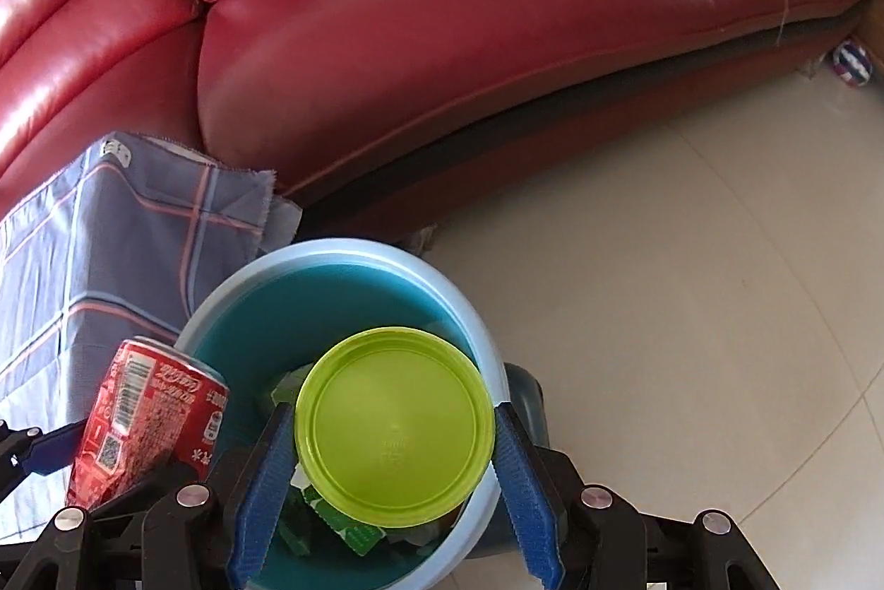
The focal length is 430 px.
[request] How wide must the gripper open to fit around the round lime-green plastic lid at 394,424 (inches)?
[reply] 2.2
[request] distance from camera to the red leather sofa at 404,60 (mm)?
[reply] 404
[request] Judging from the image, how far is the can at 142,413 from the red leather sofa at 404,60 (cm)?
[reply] 41.0
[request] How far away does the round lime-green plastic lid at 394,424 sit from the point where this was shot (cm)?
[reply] 11.7
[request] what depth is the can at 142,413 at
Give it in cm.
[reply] 14.8
